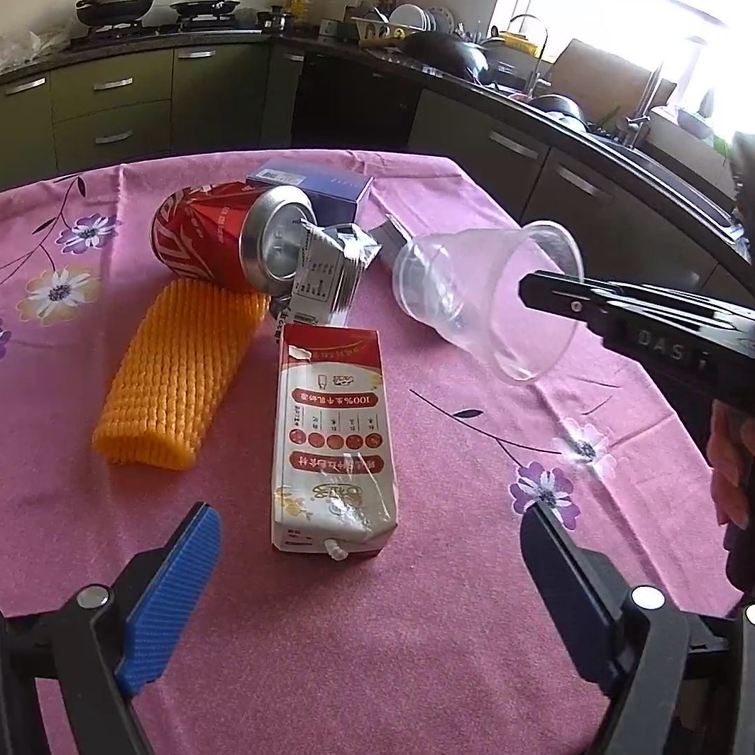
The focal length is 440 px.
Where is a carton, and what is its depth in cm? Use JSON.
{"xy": [331, 473], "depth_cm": 18.3}
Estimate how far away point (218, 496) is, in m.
0.199
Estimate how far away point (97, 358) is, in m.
0.234
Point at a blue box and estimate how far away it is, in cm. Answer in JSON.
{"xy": [335, 194], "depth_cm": 25.6}
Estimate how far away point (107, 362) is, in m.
0.233
